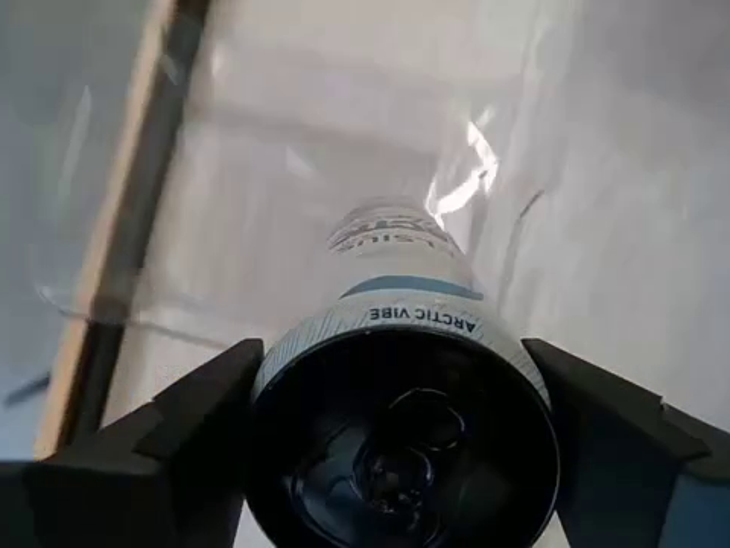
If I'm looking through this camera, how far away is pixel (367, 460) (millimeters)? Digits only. 79
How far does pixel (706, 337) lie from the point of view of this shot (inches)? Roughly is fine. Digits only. 13
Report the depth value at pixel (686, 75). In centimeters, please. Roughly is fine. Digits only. 34
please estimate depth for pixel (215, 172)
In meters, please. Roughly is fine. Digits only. 0.35
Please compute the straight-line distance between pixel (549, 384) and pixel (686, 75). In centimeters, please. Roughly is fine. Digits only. 35
